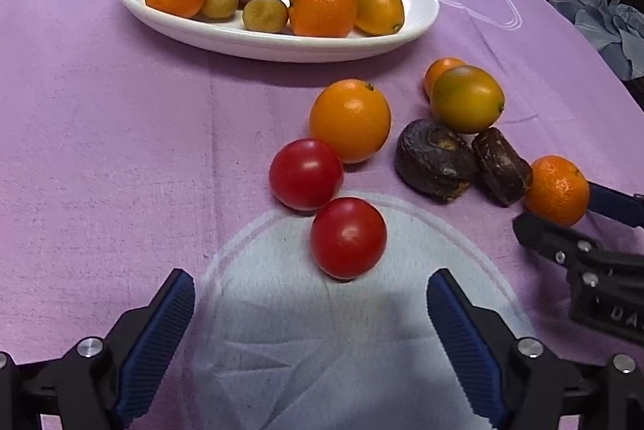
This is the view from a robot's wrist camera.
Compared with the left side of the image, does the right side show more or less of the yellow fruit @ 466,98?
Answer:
More.
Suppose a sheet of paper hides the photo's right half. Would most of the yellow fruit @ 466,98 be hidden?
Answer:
Yes.
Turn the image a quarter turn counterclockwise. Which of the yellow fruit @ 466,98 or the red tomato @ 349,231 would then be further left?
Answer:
The yellow fruit.
